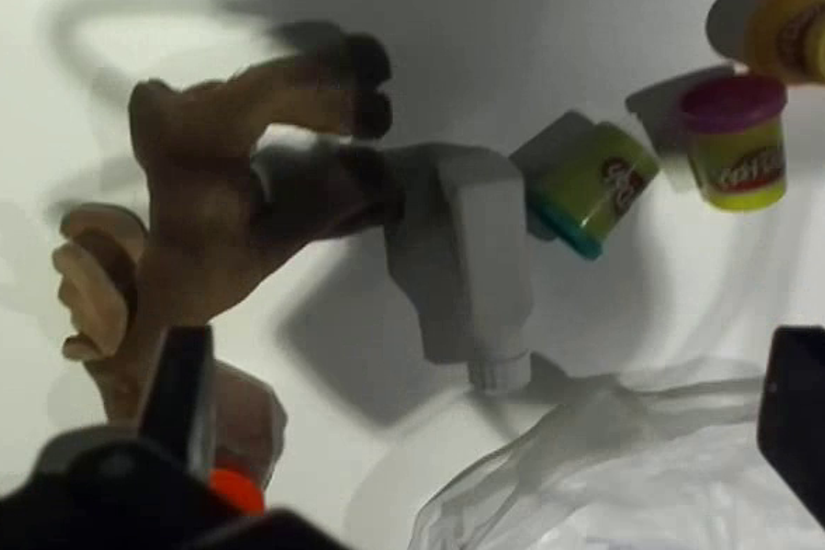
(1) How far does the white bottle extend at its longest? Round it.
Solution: 12cm.
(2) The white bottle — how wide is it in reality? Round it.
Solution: 3cm.
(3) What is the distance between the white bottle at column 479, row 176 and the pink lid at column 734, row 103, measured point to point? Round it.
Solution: 12cm.
